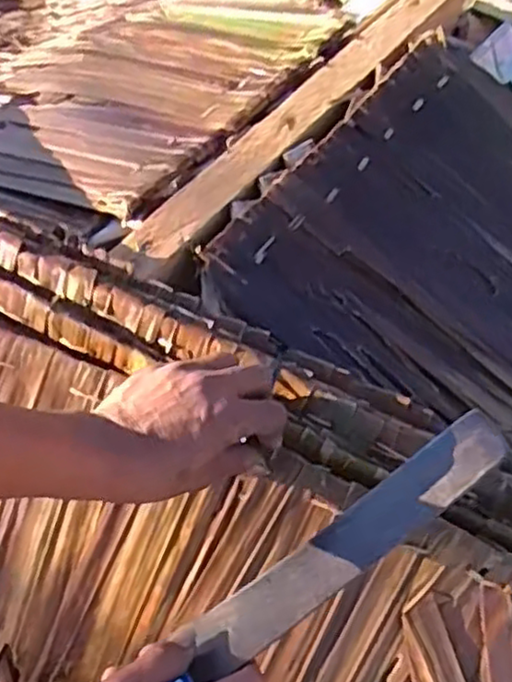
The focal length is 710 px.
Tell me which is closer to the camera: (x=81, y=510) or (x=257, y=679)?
(x=257, y=679)

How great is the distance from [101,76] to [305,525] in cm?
56.5

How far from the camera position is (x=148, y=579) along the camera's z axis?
51.0cm

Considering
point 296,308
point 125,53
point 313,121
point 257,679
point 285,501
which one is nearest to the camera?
point 257,679

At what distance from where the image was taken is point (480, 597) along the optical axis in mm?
477

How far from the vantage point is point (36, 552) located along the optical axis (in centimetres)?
52.4

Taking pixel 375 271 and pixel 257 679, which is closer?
pixel 257 679

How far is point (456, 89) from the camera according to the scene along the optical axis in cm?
75.6

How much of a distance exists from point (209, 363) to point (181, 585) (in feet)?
0.583

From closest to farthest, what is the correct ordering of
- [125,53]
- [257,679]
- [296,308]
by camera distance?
[257,679], [296,308], [125,53]

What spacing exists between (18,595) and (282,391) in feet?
0.866

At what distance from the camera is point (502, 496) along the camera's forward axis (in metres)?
0.496

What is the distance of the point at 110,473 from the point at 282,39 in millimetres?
565

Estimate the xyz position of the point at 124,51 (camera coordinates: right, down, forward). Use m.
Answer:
(-0.153, -0.332, 0.859)

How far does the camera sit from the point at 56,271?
20.94 inches

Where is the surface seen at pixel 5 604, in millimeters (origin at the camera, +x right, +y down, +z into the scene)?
(-199, 209, 540)

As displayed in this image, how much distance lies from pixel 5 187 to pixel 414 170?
40.0 cm

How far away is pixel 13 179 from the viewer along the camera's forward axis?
0.724 metres

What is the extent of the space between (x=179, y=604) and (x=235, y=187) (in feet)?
1.162

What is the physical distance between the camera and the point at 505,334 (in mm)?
685

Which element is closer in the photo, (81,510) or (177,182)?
(81,510)

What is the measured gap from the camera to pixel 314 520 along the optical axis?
1.589 feet

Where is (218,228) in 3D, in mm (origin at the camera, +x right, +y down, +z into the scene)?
(-32, -94, 618)
